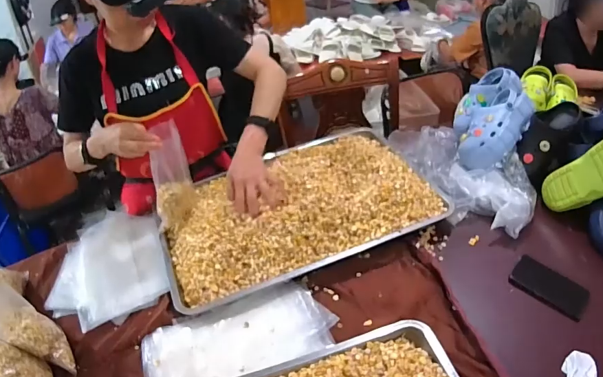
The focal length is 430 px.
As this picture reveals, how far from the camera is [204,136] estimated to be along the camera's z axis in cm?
95.9

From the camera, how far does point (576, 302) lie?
2.186 feet

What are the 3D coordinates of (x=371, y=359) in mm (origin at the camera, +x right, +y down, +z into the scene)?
(107, 260, 606)

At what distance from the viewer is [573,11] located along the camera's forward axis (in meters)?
1.509

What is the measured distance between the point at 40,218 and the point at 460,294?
2.342m

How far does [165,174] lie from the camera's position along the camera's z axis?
830 millimetres

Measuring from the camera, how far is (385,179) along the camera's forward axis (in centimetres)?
87.6

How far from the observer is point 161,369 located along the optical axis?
640 mm

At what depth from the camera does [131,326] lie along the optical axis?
2.423ft

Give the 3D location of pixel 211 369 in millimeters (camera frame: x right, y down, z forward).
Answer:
(-150, 291, 635)

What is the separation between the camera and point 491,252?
2.641 feet

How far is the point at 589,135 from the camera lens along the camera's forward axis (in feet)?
3.065

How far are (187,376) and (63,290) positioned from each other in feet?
1.375

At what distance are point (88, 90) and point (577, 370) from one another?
1092 millimetres

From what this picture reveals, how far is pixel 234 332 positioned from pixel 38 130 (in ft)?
5.245

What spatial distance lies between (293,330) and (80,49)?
741 millimetres

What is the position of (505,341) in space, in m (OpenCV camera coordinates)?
(0.348, 0.251, 0.628)

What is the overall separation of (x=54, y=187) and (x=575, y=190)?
2158 mm
